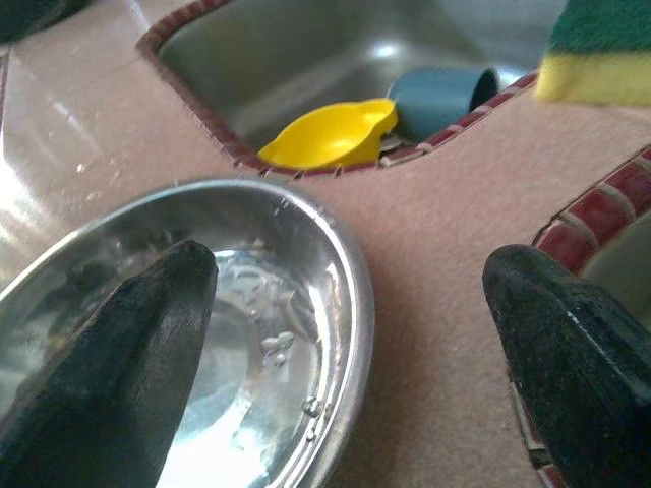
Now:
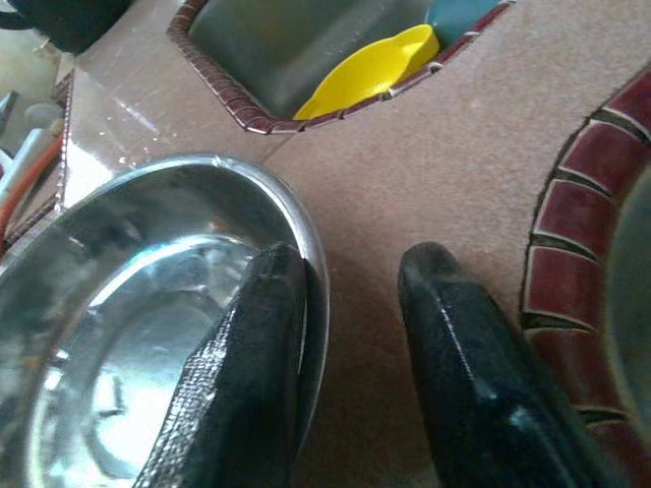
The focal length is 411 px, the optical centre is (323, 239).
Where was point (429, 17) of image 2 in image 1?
[391, 92]
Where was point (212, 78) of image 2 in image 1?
[193, 106]
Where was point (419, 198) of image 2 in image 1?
[416, 260]
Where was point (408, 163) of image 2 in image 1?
[405, 227]
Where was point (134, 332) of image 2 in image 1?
hidden
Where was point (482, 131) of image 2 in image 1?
[469, 212]
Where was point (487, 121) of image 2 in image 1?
[473, 204]
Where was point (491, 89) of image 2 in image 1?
[476, 179]
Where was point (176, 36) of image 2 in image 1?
[146, 52]
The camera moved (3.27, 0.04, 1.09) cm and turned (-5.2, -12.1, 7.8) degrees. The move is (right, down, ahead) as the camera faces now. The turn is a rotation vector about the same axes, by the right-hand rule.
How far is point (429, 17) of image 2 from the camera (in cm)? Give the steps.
Same point in image 1: (391, 92)
Lens distortion: small
With the camera's turn undone = (391, 92) rotated by (5.2, 12.1, -7.8) degrees = (463, 24)
Disparity in x = 463 - 429 = 34 px
Pixels from centre = 463 - 323 = 140 px
Depth = (focal length * move right - pixels from centre * move ahead) / disparity = (411 * 3.27 - 140 * 1.09) / 34 = (1343.97 - 152.6) / 34 = 1191.37 / 34 = 35.0 cm
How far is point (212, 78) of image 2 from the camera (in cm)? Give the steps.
Same point in image 1: (193, 106)
Lens distortion: small
With the camera's turn undone = (193, 106) rotated by (5.2, 12.1, -7.8) degrees = (262, 84)
Disparity in x = 262 - 212 = 50 px
Pixels from centre = 262 - 323 = -61 px
Depth = (focal length * move right - pixels from centre * move ahead) / disparity = (411 * 3.27 - (-61) * 1.09) / 50 = (1343.97 - (-66.49)) / 50 = 1410.46 / 50 = 28.2 cm
